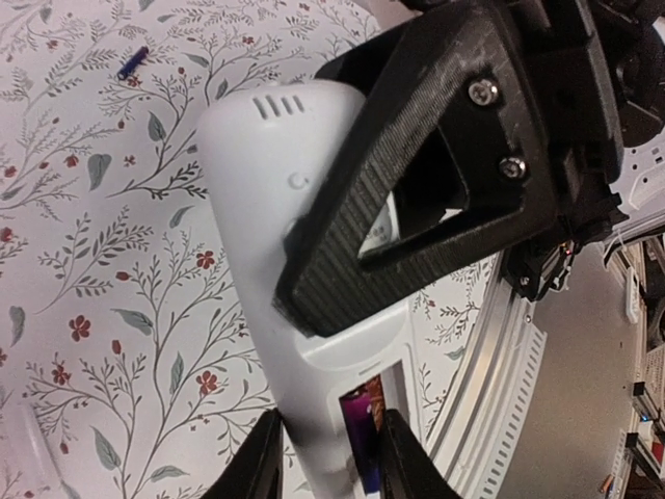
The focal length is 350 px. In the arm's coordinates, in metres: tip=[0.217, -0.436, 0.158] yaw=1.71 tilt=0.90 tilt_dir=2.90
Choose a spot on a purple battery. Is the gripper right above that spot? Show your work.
Purple battery: pixel (360, 428)
Going straight down, the gripper lands at: (330, 427)
Error right in the picture ≈ 0.005 m
Error up in the picture ≈ 0.000 m
Picture right, in the arm's axes = (cos(yaw), sin(yaw)) = (cos(1.71), sin(1.71)) = (-0.139, 0.990)
Picture up, in the arm's axes = (-sin(yaw), cos(yaw)) = (-0.990, -0.139)
Move = error right * picture right + error up * picture up = 0.005 * (-0.139, 0.990) + 0.000 * (-0.990, -0.139) = (-0.001, 0.005) m
Goal = tip + move = (0.217, -0.436) + (-0.001, 0.005) = (0.216, -0.431) m
Length of the move = sqrt((-0.001)^2 + 0.005^2) = 0.005 m
Lined up (within 0.02 m)? 0.005 < 0.02, so yes
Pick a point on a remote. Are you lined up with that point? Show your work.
Remote: pixel (260, 187)
Going straight down, the gripper lands at: (330, 427)
Error right in the picture ≈ -0.032 m
Error up in the picture ≈ 0.050 m
Picture right, in the arm's axes = (cos(yaw), sin(yaw)) = (cos(1.71), sin(1.71)) = (-0.139, 0.990)
Picture up, in the arm's axes = (-sin(yaw), cos(yaw)) = (-0.990, -0.139)
Move = error right * picture right + error up * picture up = -0.032 * (-0.139, 0.990) + 0.050 * (-0.990, -0.139) = (-0.045, -0.039) m
Goal = tip + move = (0.217, -0.436) + (-0.045, -0.039) = (0.172, -0.475) m
Length of the move = sqrt((-0.045)^2 + (-0.039)^2) = 0.060 m
Lined up (within 0.02 m)? 0.060 >= 0.02, so no
